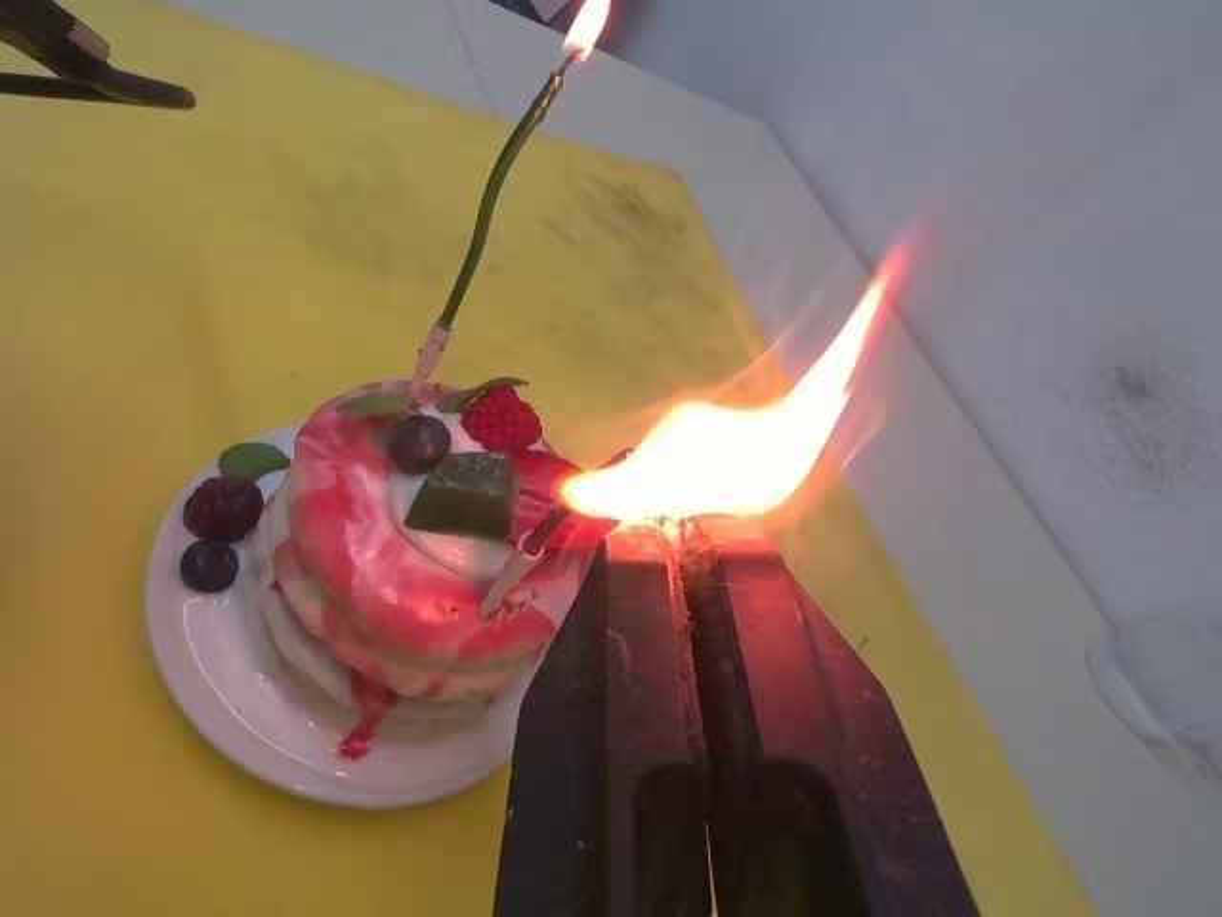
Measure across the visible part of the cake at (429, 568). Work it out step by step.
True span ≈ 8.9 cm
Edge pixels: (321, 406), (511, 690)
Span in the image = √((511 − 321)² + (690 − 406)²) = 342 px
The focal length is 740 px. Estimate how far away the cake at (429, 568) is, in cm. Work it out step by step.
Depth = focal length × true span ÷ span in the image = 740 × 8.9 ÷ 342 = 19.3 cm
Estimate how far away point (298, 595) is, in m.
0.178
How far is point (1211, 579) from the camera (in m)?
0.531
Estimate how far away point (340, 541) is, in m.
0.172
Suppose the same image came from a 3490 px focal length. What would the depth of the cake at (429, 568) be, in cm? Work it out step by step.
Depth = focal length × true span ÷ span in the image = 3490 × 8.9 ÷ 342 = 90.8 cm
